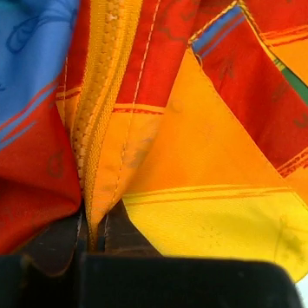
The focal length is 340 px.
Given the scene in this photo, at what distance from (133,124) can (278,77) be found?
0.064 meters

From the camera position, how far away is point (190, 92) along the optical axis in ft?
0.448

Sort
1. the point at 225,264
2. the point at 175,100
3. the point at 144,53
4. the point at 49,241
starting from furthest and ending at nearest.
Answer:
the point at 175,100 > the point at 144,53 > the point at 49,241 > the point at 225,264

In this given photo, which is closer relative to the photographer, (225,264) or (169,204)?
(225,264)

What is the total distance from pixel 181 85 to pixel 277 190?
56 mm

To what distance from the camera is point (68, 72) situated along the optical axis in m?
0.106

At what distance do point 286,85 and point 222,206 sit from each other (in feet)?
0.173

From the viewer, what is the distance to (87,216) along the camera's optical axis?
10.7cm

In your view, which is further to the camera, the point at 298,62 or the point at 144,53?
the point at 298,62

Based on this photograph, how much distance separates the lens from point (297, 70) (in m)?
0.138

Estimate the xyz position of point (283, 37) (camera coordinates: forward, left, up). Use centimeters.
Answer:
(13.8, -4.9, 4.4)

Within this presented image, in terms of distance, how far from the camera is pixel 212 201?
0.137 meters

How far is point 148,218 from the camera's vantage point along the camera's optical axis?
13.4cm

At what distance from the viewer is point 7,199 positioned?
0.347ft

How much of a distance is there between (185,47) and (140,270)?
0.096 m

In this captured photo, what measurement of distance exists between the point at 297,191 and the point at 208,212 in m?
0.035

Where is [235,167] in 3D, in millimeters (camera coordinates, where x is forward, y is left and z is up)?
(139, -32, -5)

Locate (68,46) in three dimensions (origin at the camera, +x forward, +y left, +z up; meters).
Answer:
(0.100, 0.025, 0.032)

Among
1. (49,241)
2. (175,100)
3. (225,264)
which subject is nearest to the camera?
(225,264)

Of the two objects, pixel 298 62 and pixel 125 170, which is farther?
pixel 298 62

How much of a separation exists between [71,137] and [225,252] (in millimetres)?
76

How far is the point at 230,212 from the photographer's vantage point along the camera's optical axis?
138mm

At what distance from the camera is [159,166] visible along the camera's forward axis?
13.6cm
